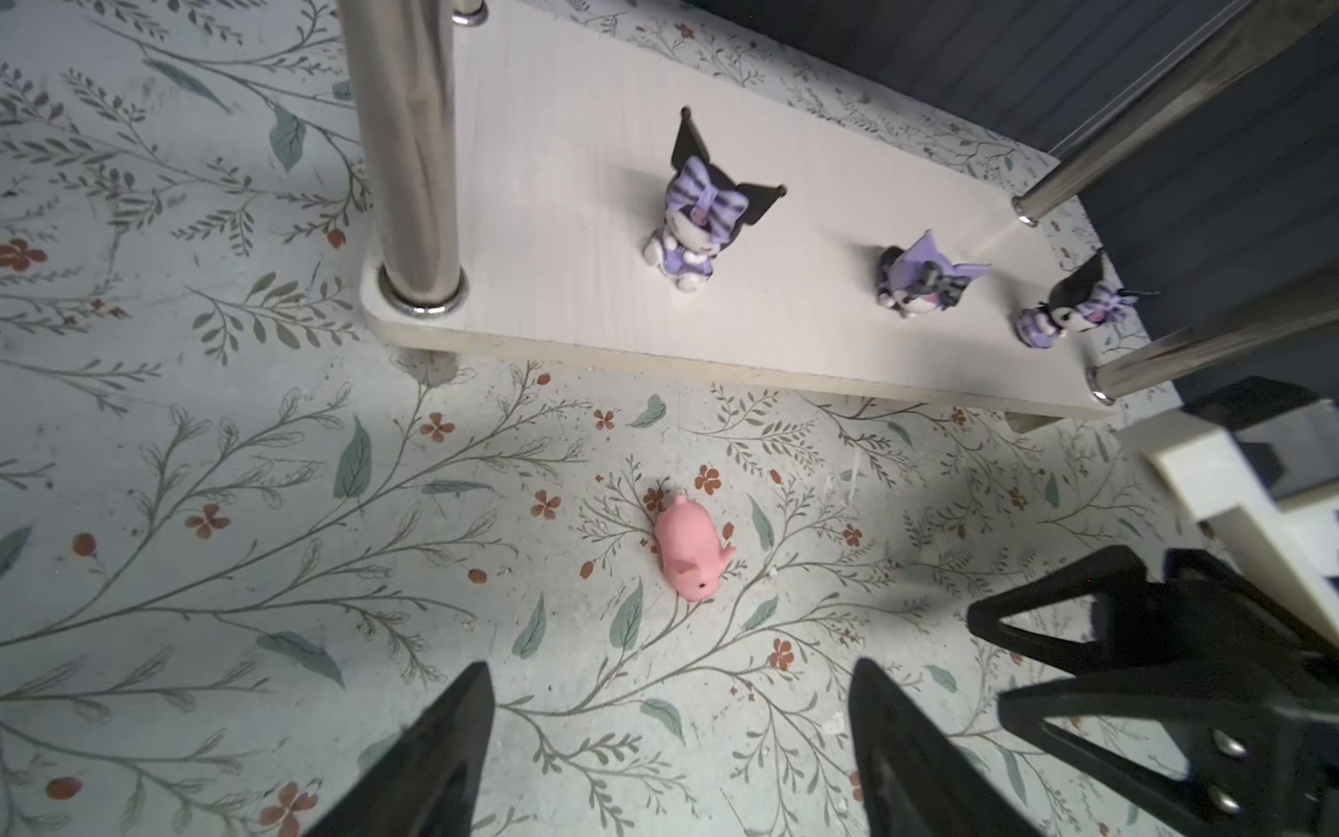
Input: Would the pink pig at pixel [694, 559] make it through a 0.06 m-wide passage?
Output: Yes.
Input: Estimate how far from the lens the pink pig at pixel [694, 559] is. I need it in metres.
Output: About 0.227 m from the camera.
